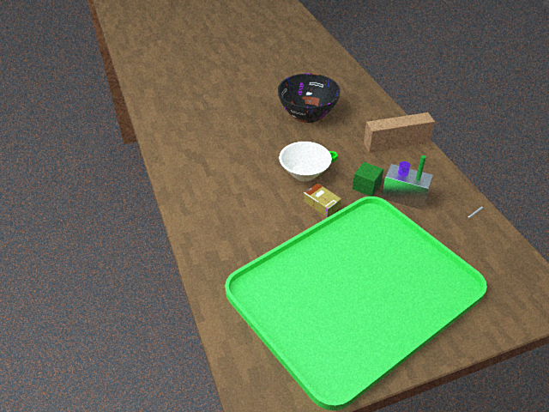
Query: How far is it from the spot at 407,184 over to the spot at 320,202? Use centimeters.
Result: 14.6 centimetres
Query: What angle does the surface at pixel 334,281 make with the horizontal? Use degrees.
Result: 0 degrees
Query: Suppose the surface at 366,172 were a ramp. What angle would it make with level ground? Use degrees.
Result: 1 degree
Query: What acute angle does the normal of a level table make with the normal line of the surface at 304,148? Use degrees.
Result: 58 degrees
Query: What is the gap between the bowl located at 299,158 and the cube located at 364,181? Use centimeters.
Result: 4.6 centimetres
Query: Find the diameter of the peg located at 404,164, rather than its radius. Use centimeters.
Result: 1.8 centimetres
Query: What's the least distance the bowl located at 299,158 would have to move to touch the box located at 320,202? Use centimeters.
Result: 1.4 centimetres
